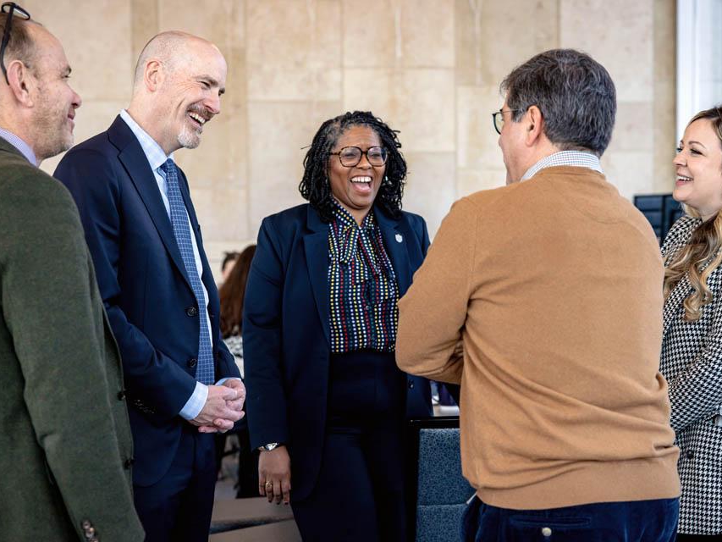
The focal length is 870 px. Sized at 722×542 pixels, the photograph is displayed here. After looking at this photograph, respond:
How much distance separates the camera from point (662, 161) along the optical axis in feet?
21.3

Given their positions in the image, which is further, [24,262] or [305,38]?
[305,38]

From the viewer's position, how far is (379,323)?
8.44 feet

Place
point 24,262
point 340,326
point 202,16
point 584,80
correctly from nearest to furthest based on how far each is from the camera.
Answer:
point 24,262 → point 584,80 → point 340,326 → point 202,16

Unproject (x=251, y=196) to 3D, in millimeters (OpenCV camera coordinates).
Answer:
(-785, -533, 6266)

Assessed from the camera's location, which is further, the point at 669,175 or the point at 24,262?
the point at 669,175

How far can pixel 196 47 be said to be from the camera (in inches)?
89.0

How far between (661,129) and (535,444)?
5.49 metres

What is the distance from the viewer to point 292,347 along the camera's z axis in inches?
103

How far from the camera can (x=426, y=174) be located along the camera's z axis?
6337 millimetres

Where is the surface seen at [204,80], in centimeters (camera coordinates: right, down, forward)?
(-41, -50, 227)

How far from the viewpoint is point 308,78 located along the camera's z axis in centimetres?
623

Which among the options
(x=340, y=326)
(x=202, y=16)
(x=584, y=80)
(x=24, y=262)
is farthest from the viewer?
(x=202, y=16)

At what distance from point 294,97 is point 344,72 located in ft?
1.32

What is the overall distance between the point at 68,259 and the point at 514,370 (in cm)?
79

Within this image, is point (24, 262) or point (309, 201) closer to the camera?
point (24, 262)

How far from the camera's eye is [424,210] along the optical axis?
6.37m

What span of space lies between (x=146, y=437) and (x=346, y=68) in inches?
182

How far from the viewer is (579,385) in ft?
5.09

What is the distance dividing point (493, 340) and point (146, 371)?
83 centimetres

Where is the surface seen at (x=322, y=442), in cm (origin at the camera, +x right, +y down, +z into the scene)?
(-11, 50, 255)

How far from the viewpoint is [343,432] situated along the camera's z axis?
256 centimetres

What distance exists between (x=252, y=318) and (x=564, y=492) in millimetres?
1363
